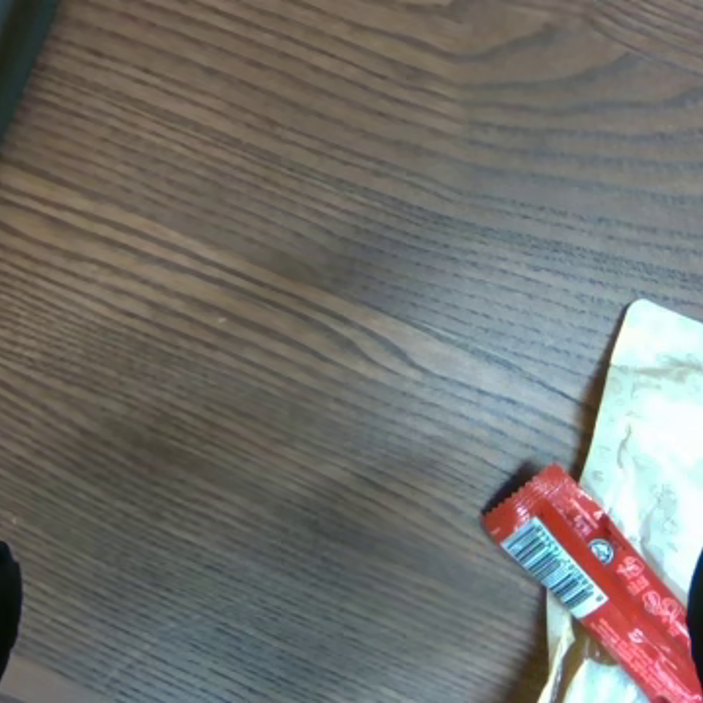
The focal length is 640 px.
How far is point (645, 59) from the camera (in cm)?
22.8
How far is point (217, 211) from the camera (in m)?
0.23
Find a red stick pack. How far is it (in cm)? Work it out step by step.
Location: (549, 526)
Opposite edges: (582, 619), (642, 560)
Size in the image = √((642 − 582)² + (619 − 560)²) = 84 px
Actual size ≈ 2.7 cm
Depth = focal length × actual size ÷ size in the image = 640 × 2.7 ÷ 84 = 20.6 cm
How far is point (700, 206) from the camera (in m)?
0.22
